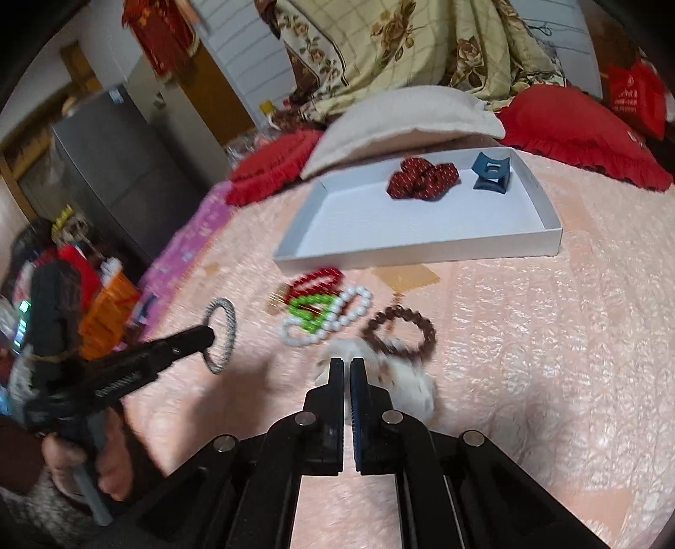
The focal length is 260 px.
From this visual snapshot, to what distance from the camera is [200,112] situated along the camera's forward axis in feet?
3.660

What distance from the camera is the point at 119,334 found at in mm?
546

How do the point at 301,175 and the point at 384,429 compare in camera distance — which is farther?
the point at 301,175

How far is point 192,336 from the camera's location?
182 mm

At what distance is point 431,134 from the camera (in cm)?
36.2

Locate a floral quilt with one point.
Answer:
[422, 55]

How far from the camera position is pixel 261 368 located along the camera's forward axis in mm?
260

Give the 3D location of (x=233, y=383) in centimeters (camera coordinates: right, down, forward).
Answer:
(-11.8, 9.3, 26.2)

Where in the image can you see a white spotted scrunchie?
(411, 380)

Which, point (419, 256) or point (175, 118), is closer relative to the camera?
point (419, 256)

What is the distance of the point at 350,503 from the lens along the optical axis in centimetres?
14.5

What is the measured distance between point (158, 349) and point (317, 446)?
0.471 ft

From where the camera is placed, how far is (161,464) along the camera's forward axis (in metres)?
0.221

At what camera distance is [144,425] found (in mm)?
275

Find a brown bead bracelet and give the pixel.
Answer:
[401, 325]

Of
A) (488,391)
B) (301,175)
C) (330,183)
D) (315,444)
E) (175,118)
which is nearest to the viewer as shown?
(315,444)

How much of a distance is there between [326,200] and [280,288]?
20.2cm

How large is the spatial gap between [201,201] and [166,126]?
72.0 cm

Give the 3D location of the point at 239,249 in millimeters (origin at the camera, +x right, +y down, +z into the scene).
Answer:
(-191, -96, 464)

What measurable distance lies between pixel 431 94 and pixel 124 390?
0.591 m
